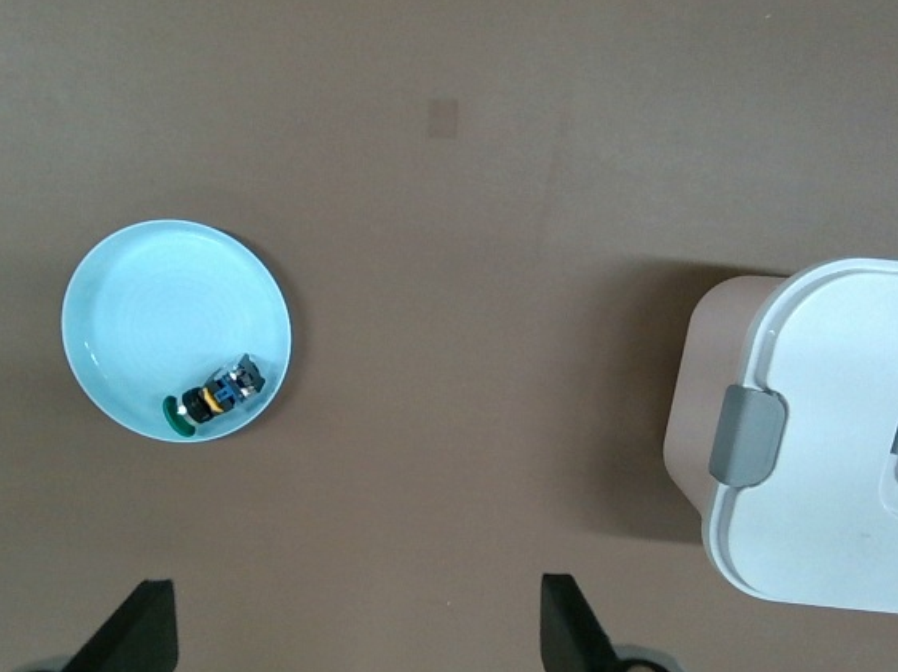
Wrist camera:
### Were the grey latch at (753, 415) moved across to the gripper's other side, would it appear right of the gripper in the image?
No

### Suppose a robot drags the grey latch a little to the right. Relative to the image, is that toward the centre or away from the centre?
Away from the centre

### Would the blue plate at (170, 299) be on the right or left hand side of a person facing the camera head-on?
Right

